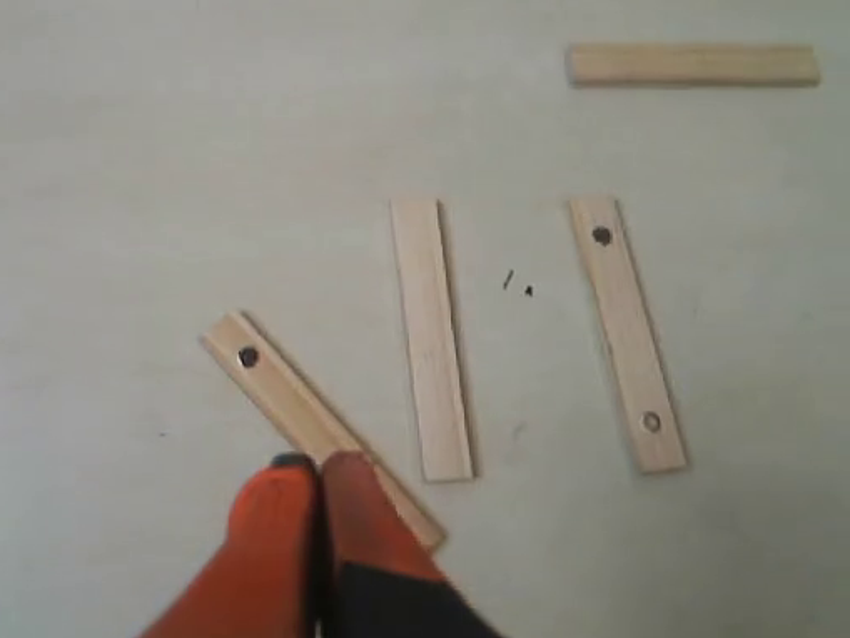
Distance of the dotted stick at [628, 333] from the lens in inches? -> About 12.6 inches
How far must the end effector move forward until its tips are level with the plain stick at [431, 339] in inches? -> About 7.2 inches
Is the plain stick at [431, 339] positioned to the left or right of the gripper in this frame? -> Right
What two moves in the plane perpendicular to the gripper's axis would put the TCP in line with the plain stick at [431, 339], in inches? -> 1.7 inches to the right / 2.1 inches down
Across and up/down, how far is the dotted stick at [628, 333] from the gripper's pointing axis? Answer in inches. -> 4.7 inches to the right / 2.1 inches down
